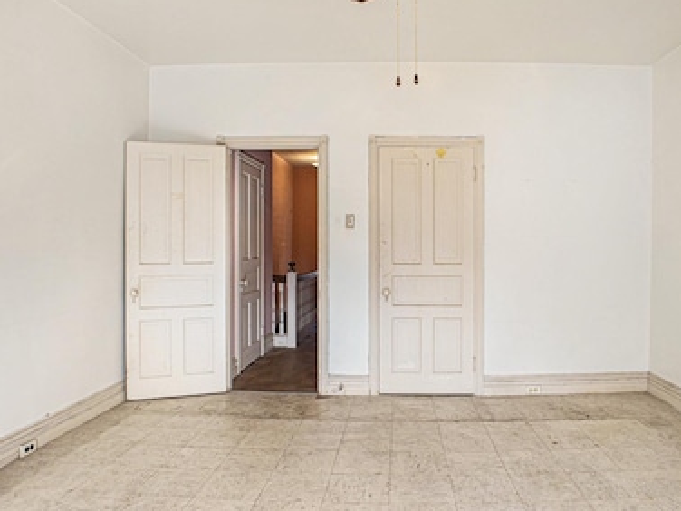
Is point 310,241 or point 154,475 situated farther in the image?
point 310,241

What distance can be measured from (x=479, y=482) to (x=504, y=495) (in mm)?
180

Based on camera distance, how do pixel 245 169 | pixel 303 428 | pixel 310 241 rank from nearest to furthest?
pixel 303 428, pixel 245 169, pixel 310 241

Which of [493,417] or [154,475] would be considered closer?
[154,475]

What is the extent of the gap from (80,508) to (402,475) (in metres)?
1.68

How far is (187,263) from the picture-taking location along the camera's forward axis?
14.2ft

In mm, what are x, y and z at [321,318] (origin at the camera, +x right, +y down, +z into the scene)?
(-137, 564, 4249)

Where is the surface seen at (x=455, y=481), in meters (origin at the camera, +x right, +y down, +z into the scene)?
(0.67, 1.29, 2.59)

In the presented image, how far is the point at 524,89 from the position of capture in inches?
159

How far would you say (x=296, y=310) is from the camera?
22.2 feet

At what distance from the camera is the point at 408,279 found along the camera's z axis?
418 cm

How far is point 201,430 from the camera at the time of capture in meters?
3.56

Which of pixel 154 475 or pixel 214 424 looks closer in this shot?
pixel 154 475

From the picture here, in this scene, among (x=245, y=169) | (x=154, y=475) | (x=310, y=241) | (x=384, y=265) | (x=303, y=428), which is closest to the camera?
(x=154, y=475)

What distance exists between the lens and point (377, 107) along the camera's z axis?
13.8 ft

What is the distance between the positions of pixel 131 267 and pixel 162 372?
936mm

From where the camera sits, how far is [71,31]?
366cm

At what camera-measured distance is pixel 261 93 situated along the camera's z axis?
4.39 metres

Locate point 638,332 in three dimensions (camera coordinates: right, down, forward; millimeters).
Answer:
(2747, 708, 3927)

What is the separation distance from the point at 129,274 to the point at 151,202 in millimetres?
639

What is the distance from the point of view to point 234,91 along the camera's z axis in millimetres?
4438

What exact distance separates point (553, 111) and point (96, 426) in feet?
14.8

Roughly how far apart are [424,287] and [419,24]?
214 cm
